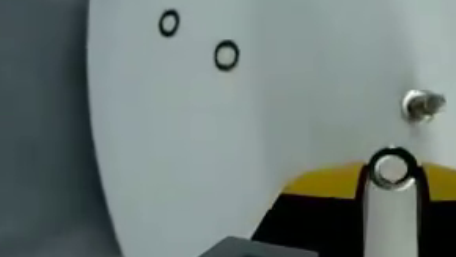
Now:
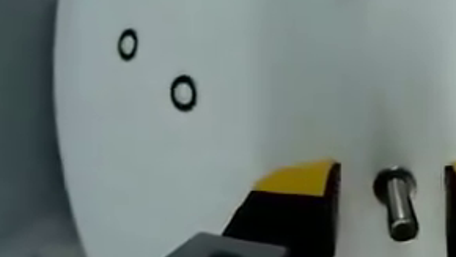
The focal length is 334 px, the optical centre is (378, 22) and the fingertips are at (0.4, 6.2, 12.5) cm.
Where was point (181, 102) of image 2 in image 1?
[224, 64]
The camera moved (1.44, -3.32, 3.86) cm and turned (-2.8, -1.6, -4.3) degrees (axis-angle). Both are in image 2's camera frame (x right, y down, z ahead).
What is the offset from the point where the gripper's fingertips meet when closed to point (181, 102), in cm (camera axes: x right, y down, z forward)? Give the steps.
In image 1: (224, 64)
Lens distortion: too large to triangulate
Depth ≈ 15.2 cm
Right of the camera ≈ -10.5 cm
Down from the camera ≈ 4.3 cm
Offset = (right, down, depth) − fingertips = (-10.5, 4.3, 15.2) − (0.4, 6.2, 12.5) = (-10.9, -1.9, 2.7) cm
Between the fingers? no
